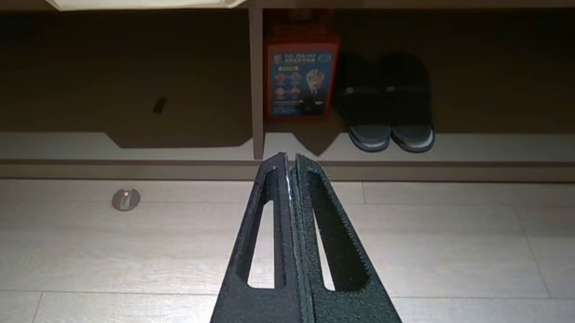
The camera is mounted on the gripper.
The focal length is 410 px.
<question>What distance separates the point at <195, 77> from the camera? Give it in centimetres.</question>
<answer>Its depth is about 95.4 centimetres.</answer>
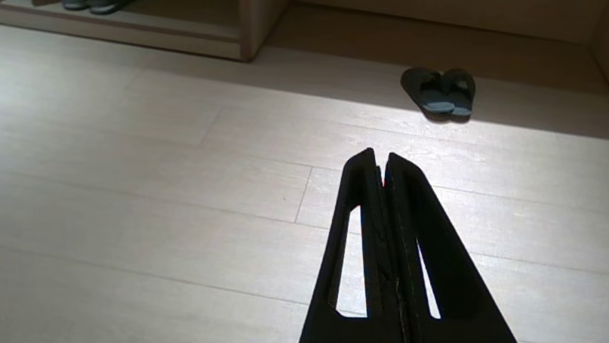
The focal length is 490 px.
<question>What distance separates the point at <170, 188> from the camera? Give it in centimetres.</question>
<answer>Its depth is about 109.9 centimetres.</answer>
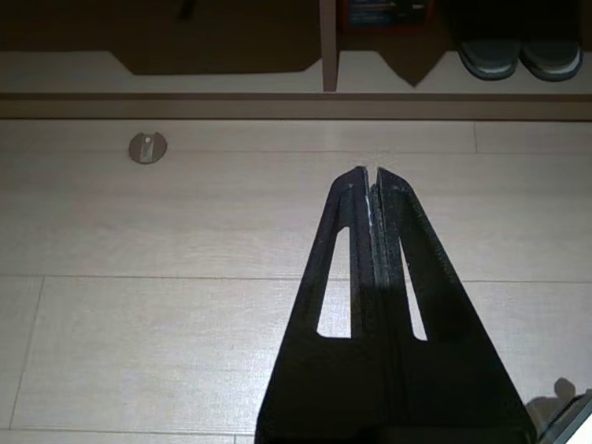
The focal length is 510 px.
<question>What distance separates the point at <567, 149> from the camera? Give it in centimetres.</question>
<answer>Its depth is about 74.7 centimetres.</answer>
